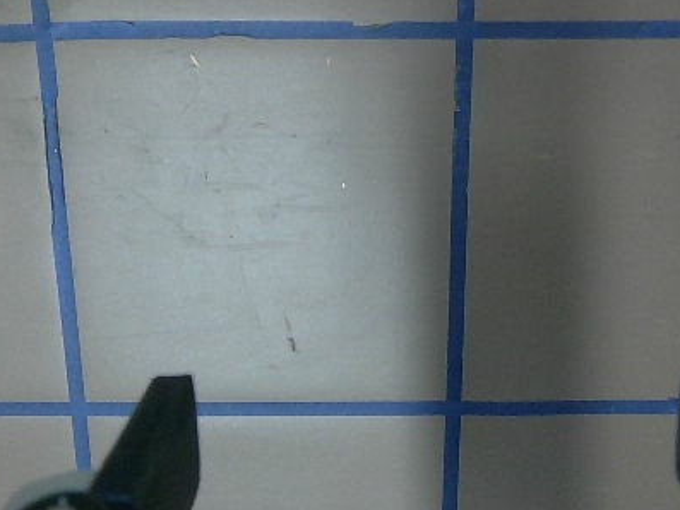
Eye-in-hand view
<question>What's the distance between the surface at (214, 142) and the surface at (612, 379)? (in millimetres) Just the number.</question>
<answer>288</answer>
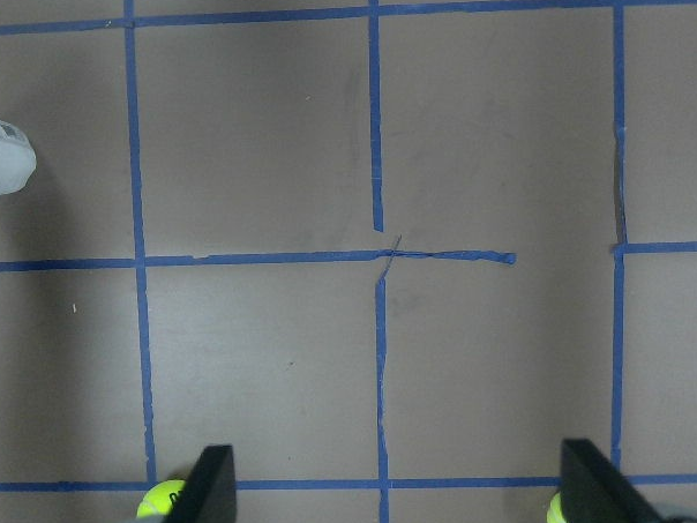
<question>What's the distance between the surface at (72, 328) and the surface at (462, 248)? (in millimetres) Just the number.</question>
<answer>410</answer>
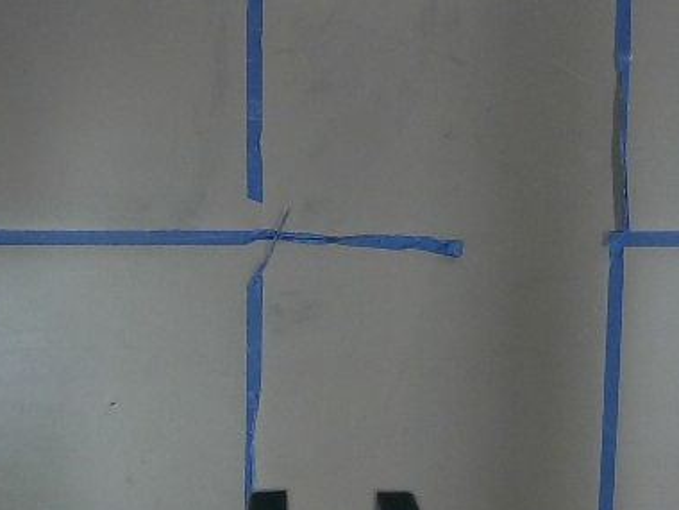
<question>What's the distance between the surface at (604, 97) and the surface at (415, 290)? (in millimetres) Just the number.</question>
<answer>175</answer>
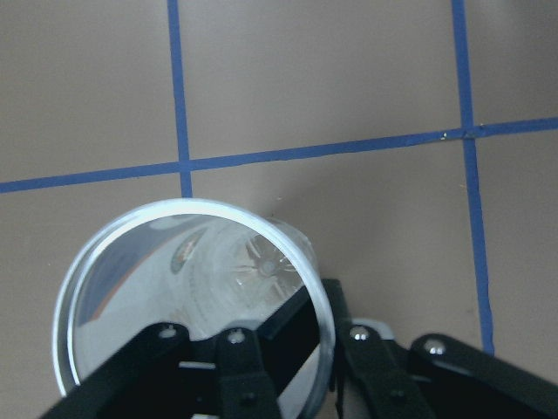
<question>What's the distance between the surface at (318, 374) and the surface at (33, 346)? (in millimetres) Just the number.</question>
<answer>348</answer>
